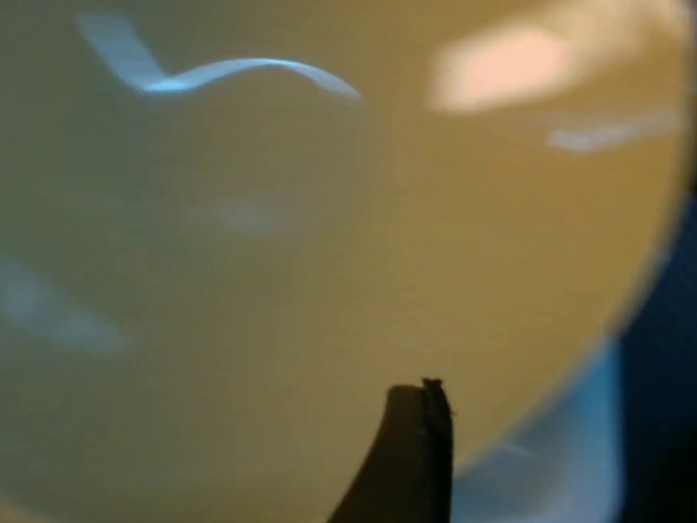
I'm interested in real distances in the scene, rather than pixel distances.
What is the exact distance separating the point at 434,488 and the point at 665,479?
0.357 meters

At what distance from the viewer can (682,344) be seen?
1.363 feet

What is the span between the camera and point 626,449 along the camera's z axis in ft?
1.290

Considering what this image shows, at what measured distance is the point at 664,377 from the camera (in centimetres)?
40.9

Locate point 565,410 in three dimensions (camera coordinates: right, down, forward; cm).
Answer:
(7.8, 5.3, 25.5)

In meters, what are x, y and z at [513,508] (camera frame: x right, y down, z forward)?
(0.053, 0.079, 0.228)

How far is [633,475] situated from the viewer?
1.280ft

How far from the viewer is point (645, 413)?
40.1cm

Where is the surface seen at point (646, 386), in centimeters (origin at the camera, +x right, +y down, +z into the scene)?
(17.0, 7.1, 40.6)

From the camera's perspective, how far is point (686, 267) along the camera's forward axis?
0.423m

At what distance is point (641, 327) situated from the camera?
0.414m

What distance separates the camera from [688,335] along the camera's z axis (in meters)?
0.418

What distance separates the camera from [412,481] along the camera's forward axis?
0.292ft
